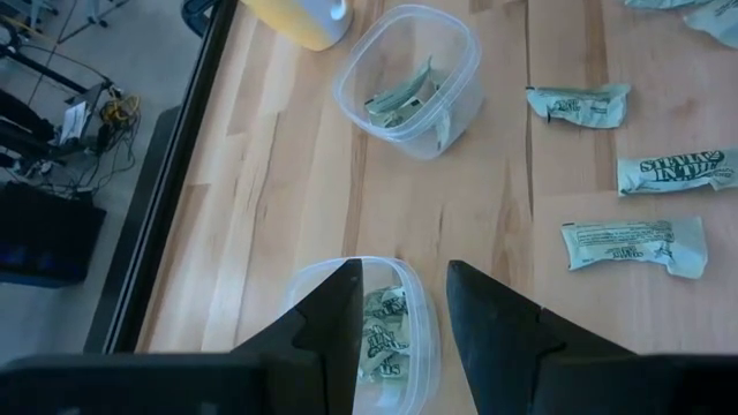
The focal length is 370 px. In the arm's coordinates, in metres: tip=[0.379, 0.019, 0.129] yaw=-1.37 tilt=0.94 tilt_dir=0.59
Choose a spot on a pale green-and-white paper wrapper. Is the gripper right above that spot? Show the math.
Pale green-and-white paper wrapper: pixel (593, 108)
Where the gripper would land: (494, 337)
Error right in the picture: about 0.077 m
Error up in the picture: about 0.114 m
Picture right, in the arm's axes = (cos(yaw), sin(yaw)) = (cos(-1.37), sin(-1.37)) = (0.199, -0.980)
Picture up, in the arm's axes = (-sin(yaw), cos(yaw)) = (0.980, 0.199)
Move = error right * picture right + error up * picture up = 0.077 * (0.199, -0.980) + 0.114 * (0.980, 0.199) = (0.127, -0.053) m
Goal = tip + move = (0.379, 0.019) + (0.127, -0.053) = (0.506, -0.034) m
Distance to move = sqrt(0.127^2 + (-0.053)^2) = 0.138 m
Lined up (within 0.02 m)? 0.138 >= 0.02, so no
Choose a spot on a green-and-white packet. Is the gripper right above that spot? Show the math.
Green-and-white packet: pixel (664, 242)
Where the gripper would land: (494, 337)
Error right in the picture: about 0.086 m
Error up in the picture: about 0.032 m
Picture right, in the arm's axes = (cos(yaw), sin(yaw)) = (cos(-1.37), sin(-1.37)) = (0.199, -0.980)
Picture up, in the arm's axes = (-sin(yaw), cos(yaw)) = (0.980, 0.199)
Move = error right * picture right + error up * picture up = 0.086 * (0.199, -0.980) + 0.032 * (0.980, 0.199) = (0.048, -0.078) m
Goal = tip + move = (0.379, 0.019) + (0.048, -0.078) = (0.427, -0.059) m
Distance to move = sqrt(0.048^2 + (-0.078)^2) = 0.092 m
Lined up (within 0.02 m)? 0.092 >= 0.02, so no
